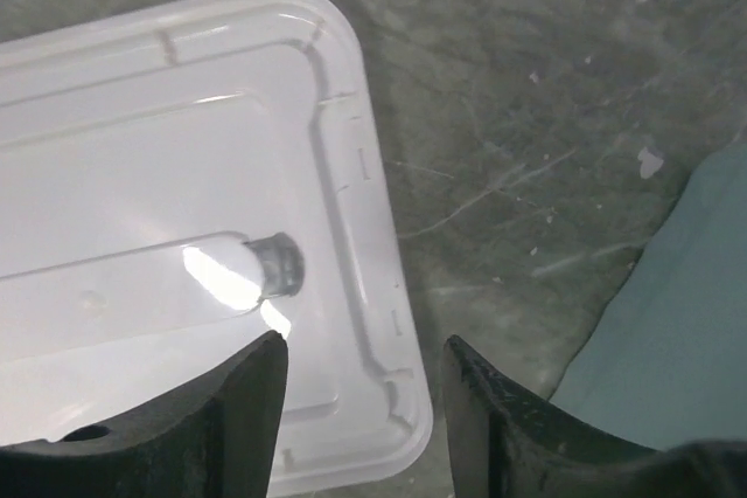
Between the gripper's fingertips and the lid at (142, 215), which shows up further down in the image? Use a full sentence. In the image, the gripper's fingertips appear further down.
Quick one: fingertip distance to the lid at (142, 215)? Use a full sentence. The gap from the gripper tips to the lid at (142, 215) is around 5.4 in.
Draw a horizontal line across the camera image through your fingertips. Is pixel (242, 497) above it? No.
